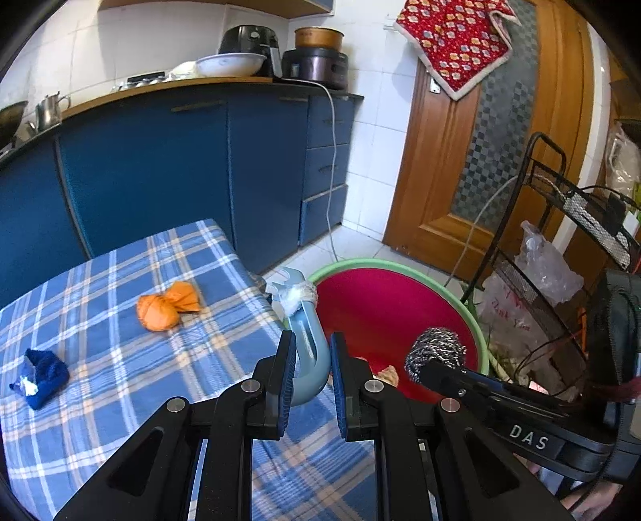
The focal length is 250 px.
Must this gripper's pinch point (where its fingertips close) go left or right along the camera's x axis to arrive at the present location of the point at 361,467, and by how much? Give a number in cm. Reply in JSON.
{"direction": "right", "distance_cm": 3.3}

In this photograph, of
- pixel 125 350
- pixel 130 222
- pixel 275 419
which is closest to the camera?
pixel 275 419

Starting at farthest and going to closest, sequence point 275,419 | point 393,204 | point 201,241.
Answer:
point 393,204 > point 201,241 > point 275,419

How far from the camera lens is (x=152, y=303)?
0.20 m

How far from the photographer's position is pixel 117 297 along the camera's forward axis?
0.741ft

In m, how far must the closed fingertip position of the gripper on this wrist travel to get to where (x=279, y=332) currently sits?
0.09

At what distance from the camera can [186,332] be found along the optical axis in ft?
0.68

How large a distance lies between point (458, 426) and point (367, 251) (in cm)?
130.2

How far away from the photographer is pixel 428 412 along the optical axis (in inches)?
2.52

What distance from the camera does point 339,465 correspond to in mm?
131

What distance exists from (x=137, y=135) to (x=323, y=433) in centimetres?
63.8

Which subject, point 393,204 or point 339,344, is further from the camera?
point 393,204

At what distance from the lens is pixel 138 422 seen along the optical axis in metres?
0.13

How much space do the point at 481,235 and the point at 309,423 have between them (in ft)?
3.87

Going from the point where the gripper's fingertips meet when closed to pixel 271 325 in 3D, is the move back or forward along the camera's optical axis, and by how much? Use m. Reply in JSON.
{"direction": "forward", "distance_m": 0.092}

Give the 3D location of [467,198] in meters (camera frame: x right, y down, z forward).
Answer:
(0.714, -0.347, 0.957)

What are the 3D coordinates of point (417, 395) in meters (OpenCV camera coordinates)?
(0.181, 0.215, 0.371)

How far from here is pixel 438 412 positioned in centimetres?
6.1

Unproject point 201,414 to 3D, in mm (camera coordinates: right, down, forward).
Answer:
(-37, 46, 64)

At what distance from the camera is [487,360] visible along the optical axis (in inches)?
8.46

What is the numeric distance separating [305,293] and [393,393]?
0.239ft

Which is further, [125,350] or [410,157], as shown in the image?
[410,157]

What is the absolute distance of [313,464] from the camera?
0.13 metres

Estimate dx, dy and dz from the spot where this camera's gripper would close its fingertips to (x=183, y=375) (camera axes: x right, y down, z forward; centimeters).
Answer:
(-11.0, 5.1, 4.3)

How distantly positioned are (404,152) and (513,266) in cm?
86.7

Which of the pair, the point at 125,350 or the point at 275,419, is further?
the point at 125,350

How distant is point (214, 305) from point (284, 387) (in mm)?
183
